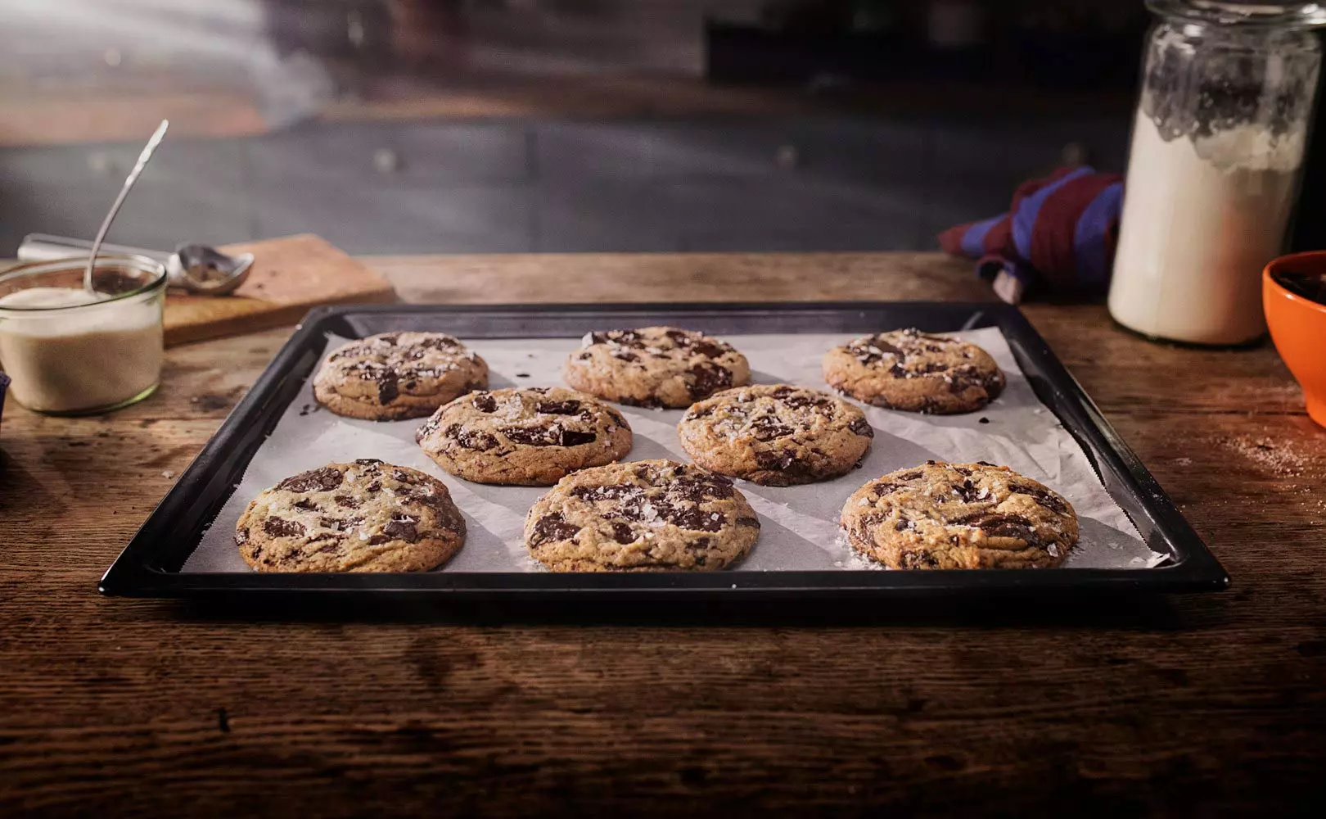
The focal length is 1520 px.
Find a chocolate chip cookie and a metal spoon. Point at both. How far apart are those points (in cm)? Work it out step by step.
Chocolate chip cookie: pixel (642, 519), depth: about 65.6 cm
Metal spoon: pixel (179, 263), depth: about 92.4 cm
Difference in the image plane: about 31.5 cm
Depth difference = 92.4 - 65.6 = 26.8 cm
Total distance = sqrt(difference in the image plane^2 + depth difference^2) = sqrt(31.5^2 + 26.8^2) = 41.4 cm
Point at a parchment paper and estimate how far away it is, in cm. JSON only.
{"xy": [654, 434], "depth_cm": 77.4}
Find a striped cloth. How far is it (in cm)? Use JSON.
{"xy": [1048, 235], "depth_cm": 91.8}
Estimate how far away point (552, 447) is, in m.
0.723
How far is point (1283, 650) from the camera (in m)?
0.590
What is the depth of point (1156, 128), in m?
0.814
